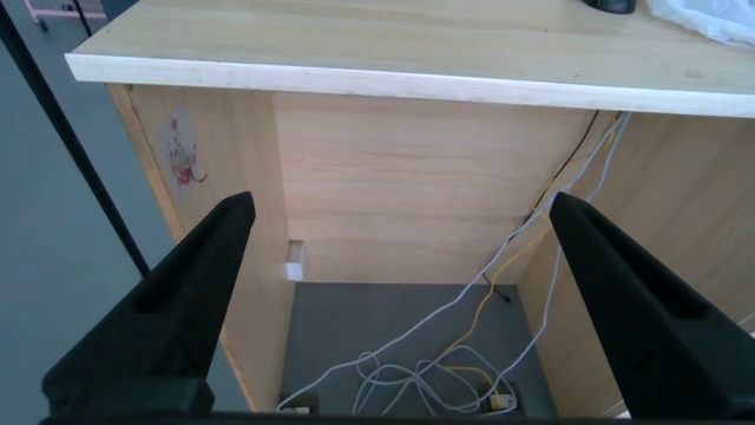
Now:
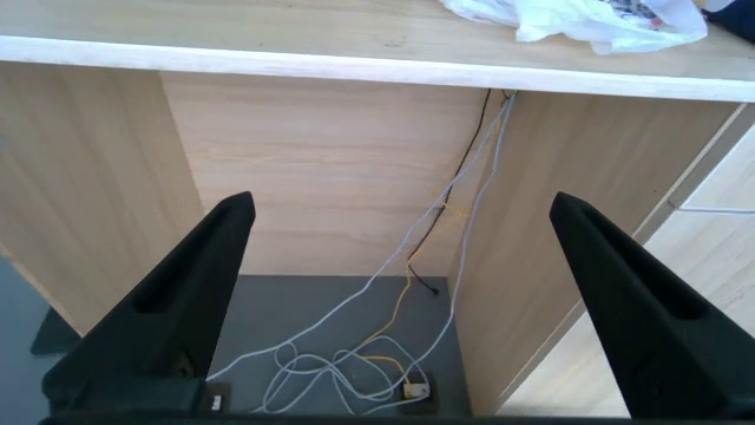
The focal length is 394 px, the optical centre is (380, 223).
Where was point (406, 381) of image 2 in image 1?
[494, 393]
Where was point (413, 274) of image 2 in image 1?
[487, 282]
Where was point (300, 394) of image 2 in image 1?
[388, 406]
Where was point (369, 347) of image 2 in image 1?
[450, 357]
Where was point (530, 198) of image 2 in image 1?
[657, 213]
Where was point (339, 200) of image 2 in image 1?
[426, 209]
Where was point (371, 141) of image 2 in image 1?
[471, 151]
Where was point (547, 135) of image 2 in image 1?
[687, 149]
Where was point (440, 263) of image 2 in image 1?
[514, 272]
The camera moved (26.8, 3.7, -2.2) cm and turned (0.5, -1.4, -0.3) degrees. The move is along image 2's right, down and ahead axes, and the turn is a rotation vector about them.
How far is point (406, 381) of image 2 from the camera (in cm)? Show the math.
Match in image 1: (494, 393)
Lens distortion: small
With the camera's turn undone = (494, 393) rotated by (-0.5, 1.4, 0.3) degrees = (504, 399)
Disparity in x = 504 − 406 = 98 px
Pixels from centre = 504 − 380 = 124 px
Depth = (focal length × move right − pixels from centre × move ahead) ÷ disparity = (394 × 26.8 − 124 × (-2.2)) ÷ 98 = (10559.2 − (-272.8)) ÷ 98 = 10832 ÷ 98 = 110.5 cm
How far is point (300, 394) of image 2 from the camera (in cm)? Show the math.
Match in image 1: (388, 406)
Lens distortion: small
With the camera's turn undone = (388, 406) rotated by (-0.5, 1.4, 0.3) degrees = (397, 410)
Disparity in x = 397 − 300 = 97 px
Pixels from centre = 397 − 380 = 17 px
Depth = (focal length × move right − pixels from centre × move ahead) ÷ disparity = (394 × 26.8 − 17 × (-2.2)) ÷ 97 = (10559.2 − (-37.4)) ÷ 97 = 10596.6 ÷ 97 = 109.2 cm
